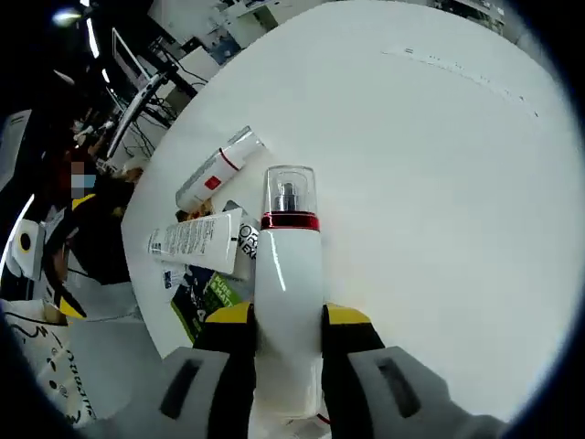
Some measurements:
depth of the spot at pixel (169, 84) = 1.172 meters
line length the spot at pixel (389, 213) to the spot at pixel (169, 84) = 1.982 meters
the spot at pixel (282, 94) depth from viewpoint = 0.227 meters
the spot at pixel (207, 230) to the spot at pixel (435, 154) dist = 0.219 meters
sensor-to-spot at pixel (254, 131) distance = 0.224 meters
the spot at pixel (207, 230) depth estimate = 0.177 meters
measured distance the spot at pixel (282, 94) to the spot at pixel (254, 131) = 0.070 meters
